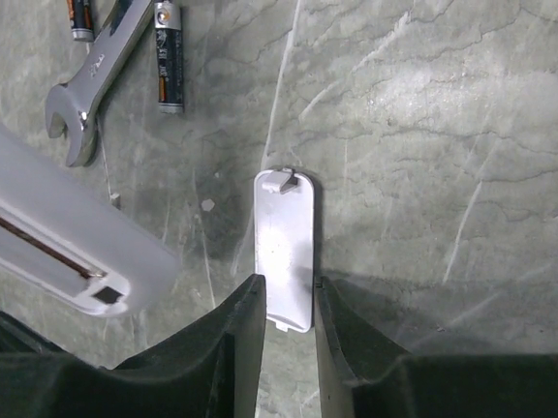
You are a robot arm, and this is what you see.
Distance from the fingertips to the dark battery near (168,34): 0.11 meters.
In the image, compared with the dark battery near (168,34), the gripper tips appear lower.
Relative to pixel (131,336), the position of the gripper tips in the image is higher.
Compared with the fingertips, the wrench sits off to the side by 0.12 meters to the left.
